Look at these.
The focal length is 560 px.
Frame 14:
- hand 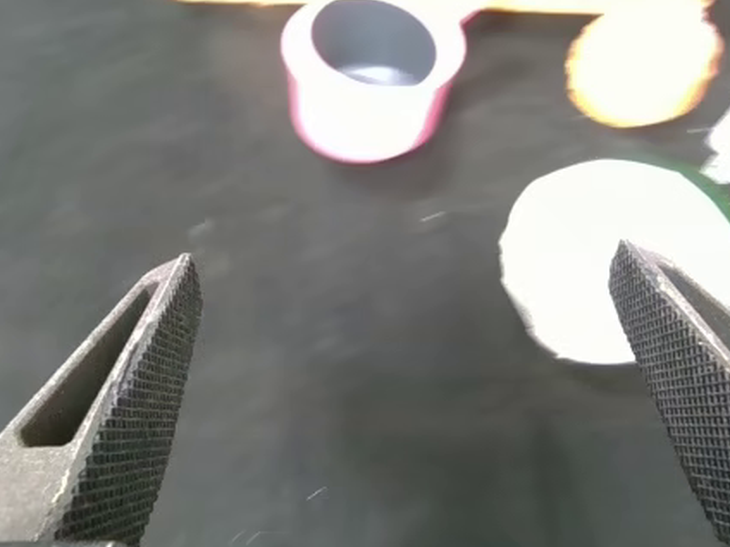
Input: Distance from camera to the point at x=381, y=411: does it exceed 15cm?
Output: Yep.
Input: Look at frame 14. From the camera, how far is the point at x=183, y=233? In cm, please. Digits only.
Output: 29.3
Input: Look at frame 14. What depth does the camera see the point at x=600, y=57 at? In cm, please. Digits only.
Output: 34.2
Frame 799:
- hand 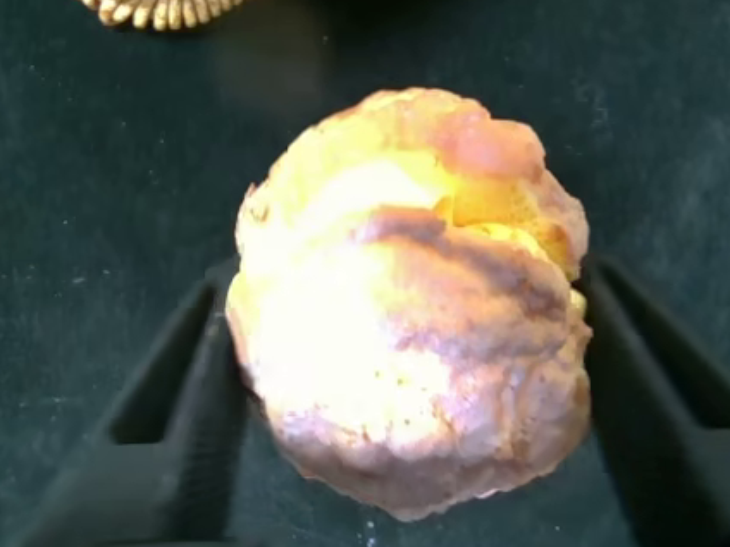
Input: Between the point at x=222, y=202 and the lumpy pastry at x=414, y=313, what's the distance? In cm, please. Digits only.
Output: 7.8
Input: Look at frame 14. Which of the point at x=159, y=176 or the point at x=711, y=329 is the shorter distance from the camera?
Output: point at x=711, y=329
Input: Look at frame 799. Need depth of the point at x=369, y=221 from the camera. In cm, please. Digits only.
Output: 8.1
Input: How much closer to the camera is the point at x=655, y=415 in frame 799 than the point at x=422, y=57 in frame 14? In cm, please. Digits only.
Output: 24.9
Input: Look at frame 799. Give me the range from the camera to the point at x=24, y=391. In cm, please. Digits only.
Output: 13.5
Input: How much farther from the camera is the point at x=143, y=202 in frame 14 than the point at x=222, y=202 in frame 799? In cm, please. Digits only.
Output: 16.2
